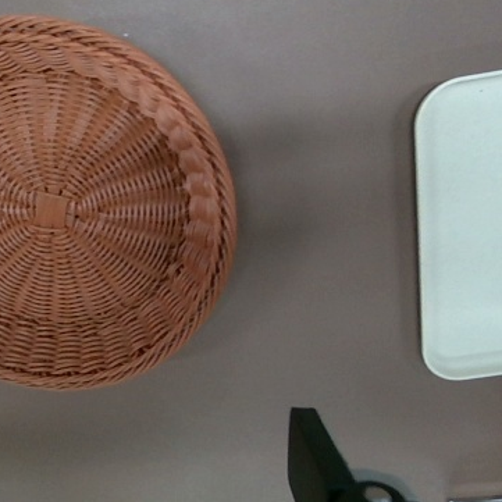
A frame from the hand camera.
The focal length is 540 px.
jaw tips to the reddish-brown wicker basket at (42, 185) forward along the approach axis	287 mm.
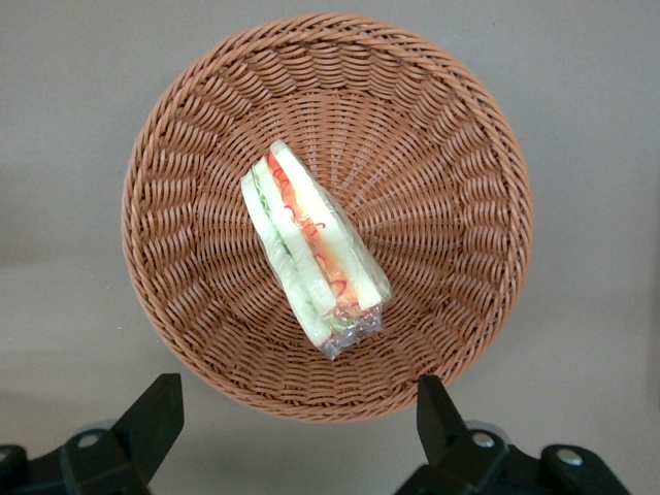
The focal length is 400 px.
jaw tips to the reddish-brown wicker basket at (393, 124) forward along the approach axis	165 mm.
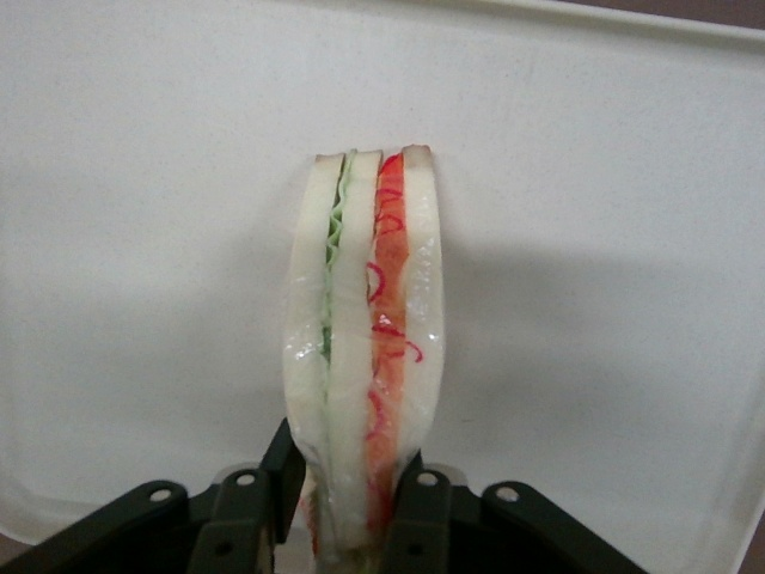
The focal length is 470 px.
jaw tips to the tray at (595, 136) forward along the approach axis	39 mm.
